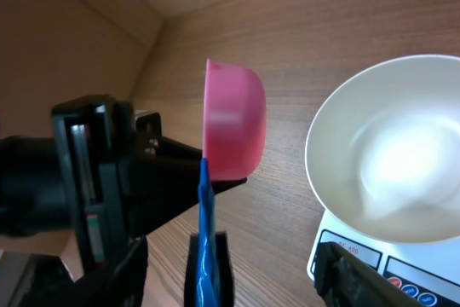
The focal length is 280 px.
Q: In the approach direction, what's the distance between the fingertips and the scale @ (439, 271)?
A: Estimated 11.3 cm.
Q: In the approach direction, what's the distance between the fingertips and the pink scoop @ (235, 111)?
A: Estimated 6.1 cm.
Q: Does the end effector need a leftward or rightward shift to align with the scale @ (439, 271)?
A: Going by the photo, right.
Q: Does the direction the gripper faces take it within 2 cm of the pink scoop @ (235, 111)?
A: no
